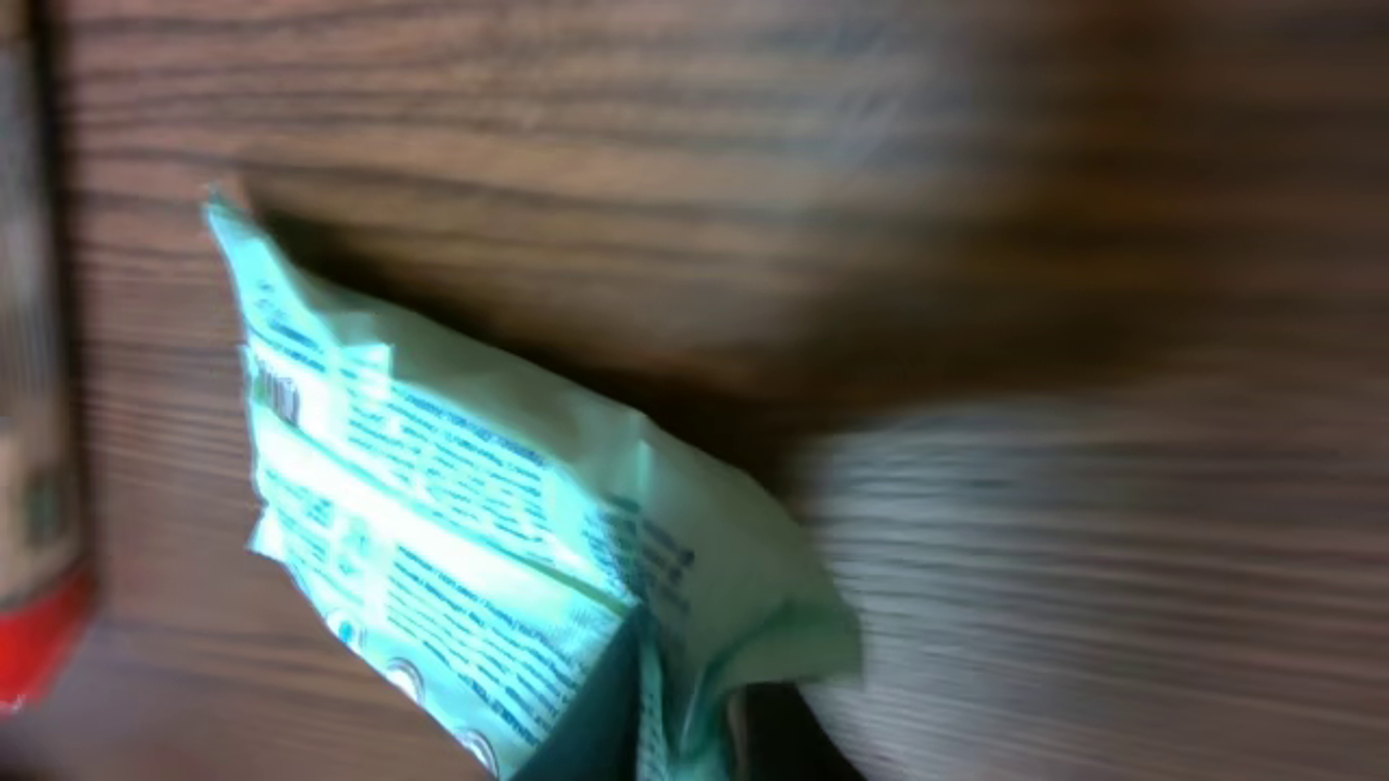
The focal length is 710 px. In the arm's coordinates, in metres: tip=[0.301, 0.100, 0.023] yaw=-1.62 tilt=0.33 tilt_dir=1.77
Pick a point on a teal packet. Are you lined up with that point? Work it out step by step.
Teal packet: pixel (561, 573)
Where the gripper would land: (746, 504)
Offset right in the picture ≈ -0.028 m
Offset up in the picture ≈ -0.008 m
Picture right, in the arm's axes = (cos(yaw), sin(yaw)) = (cos(-1.62), sin(-1.62)) = (-0.049, -0.999)
Picture up, in the arm's axes = (-sin(yaw), cos(yaw)) = (0.999, -0.049)
Move = offset right × picture right + offset up × picture up = -0.028 × (-0.049, -0.999) + (-0.008) × (0.999, -0.049) = (-0.007, 0.028) m
Target = tip + move = (0.301, 0.100) + (-0.007, 0.028) = (0.294, 0.128) m
Length of the move = √((-0.007)² + 0.028²) = 0.029 m
Lined up (within 0.02 m)? 0.029 ≥ 0.02, so no
